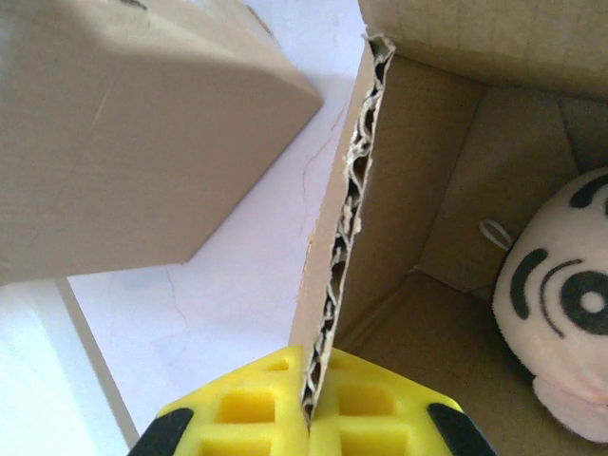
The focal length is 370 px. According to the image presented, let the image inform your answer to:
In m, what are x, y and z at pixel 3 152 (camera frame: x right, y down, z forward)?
(-0.150, -0.037, 0.184)

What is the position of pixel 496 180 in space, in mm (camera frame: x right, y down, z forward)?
(124, -30, 241)

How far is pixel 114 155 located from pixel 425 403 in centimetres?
22.4

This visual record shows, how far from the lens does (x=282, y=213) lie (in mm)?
338

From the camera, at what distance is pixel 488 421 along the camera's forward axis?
0.155 m

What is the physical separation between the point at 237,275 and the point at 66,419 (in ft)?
1.162

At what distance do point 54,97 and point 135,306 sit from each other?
343 millimetres

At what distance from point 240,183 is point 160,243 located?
9.3 centimetres

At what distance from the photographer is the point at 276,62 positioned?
0.883 feet

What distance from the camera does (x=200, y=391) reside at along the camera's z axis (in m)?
0.069

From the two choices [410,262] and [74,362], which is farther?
[74,362]

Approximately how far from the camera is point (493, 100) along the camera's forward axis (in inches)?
8.97

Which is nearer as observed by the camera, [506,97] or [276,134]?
[506,97]

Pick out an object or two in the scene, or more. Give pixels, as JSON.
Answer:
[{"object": "plush toy", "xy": [560, 313]}]

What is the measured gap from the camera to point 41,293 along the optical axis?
1.923 ft

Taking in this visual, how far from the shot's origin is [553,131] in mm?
219

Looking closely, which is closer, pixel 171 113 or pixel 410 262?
pixel 171 113

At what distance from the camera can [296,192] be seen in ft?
1.080
